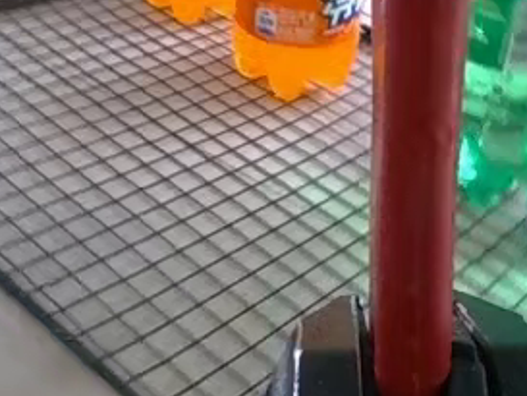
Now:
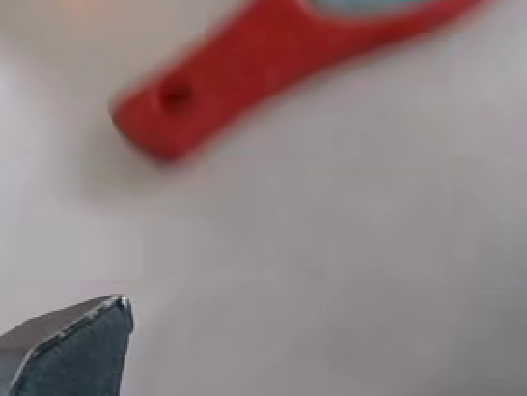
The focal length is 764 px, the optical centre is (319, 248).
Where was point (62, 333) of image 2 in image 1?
on the gripper
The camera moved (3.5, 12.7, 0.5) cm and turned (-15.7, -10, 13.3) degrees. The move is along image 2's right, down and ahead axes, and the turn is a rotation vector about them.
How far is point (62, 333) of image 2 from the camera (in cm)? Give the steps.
In image 1: it moves with the camera, so can't triangulate
Depth ≈ 8.3 cm
